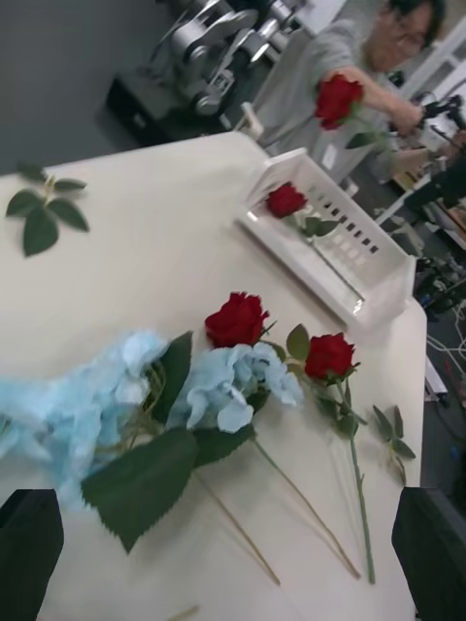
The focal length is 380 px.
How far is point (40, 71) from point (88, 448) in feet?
8.03

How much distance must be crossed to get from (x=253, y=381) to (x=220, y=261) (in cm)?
25.8

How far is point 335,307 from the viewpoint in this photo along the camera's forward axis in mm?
711

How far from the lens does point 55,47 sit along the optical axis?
2.29 meters

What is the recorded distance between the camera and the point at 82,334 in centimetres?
40.9

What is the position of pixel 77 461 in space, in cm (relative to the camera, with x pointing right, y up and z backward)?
(-11.5, -11.3, -28.3)

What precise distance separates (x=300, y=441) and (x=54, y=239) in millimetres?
401

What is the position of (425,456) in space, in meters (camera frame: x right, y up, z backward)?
(1.045, -0.783, -2.025)

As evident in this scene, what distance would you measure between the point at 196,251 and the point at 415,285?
3.235 ft

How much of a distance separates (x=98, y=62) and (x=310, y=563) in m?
2.99

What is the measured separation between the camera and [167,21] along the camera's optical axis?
372.1 centimetres

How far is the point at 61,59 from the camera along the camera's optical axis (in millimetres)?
2244

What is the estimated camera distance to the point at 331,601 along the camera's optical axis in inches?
15.44

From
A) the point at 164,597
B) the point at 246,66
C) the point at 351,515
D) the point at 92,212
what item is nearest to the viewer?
the point at 164,597

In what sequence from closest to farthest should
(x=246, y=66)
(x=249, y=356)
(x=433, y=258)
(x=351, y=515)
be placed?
(x=249, y=356), (x=351, y=515), (x=433, y=258), (x=246, y=66)

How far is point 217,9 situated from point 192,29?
201mm

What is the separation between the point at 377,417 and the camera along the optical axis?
62.9 cm

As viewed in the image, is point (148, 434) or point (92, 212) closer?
point (148, 434)

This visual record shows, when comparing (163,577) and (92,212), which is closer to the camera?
(163,577)

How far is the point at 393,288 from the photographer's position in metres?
0.77

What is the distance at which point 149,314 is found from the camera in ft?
1.57

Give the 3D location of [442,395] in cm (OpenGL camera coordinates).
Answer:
(137.1, -55.0, -245.2)

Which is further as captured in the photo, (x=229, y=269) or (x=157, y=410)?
(x=229, y=269)
